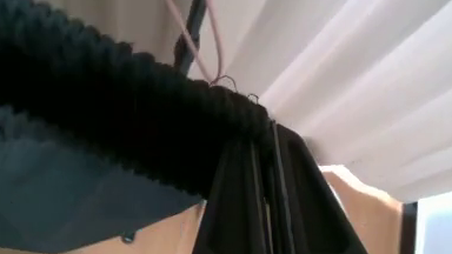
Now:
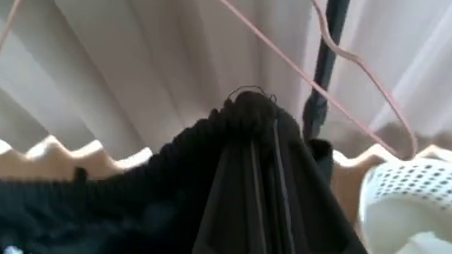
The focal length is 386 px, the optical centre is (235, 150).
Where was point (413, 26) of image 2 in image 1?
[305, 24]
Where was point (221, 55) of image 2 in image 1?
out of view
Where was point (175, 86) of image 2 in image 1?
[72, 0]
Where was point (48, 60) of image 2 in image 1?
out of view
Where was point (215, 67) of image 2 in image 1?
out of view
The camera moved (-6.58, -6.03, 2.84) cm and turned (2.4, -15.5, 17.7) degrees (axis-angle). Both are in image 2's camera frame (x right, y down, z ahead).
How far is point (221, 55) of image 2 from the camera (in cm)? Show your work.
Same point in image 1: out of view, so can't triangulate
Estimated depth ≈ 84.7 cm
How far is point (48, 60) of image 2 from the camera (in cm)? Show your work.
Same point in image 1: out of view, so can't triangulate
Estimated depth ≈ 87.2 cm
